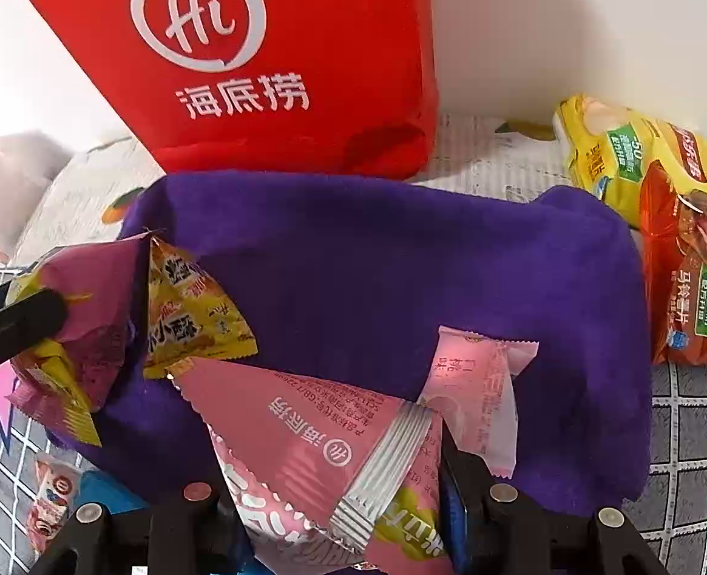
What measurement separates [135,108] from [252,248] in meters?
0.14

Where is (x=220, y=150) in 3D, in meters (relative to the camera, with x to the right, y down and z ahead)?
(-0.098, -0.104, 0.253)

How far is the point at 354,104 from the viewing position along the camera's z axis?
7.81 inches

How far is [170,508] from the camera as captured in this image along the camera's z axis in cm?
6.3

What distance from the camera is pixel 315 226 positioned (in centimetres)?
23.5

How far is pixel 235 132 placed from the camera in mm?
235

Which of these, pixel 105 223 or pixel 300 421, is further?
pixel 105 223

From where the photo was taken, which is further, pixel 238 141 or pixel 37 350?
pixel 238 141

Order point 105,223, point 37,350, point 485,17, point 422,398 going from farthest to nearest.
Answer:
point 105,223 → point 485,17 → point 422,398 → point 37,350

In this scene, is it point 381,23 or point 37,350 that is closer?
point 37,350

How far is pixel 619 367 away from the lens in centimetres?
14.1

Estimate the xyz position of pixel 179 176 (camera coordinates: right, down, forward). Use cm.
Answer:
(-13.2, -8.8, 25.6)

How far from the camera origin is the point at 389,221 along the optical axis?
219 mm

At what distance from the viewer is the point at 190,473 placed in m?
0.18

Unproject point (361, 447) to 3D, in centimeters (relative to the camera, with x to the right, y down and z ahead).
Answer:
(0.2, 3.5, 7.7)

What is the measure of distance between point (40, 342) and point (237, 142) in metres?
0.19

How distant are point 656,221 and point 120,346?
0.29 m

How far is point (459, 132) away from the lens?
287 mm

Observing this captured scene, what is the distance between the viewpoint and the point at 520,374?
0.18 metres

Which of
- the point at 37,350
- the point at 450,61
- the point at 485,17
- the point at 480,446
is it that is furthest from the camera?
the point at 450,61

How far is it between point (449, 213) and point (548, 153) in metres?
0.14

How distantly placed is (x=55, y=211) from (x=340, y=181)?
1.254 feet
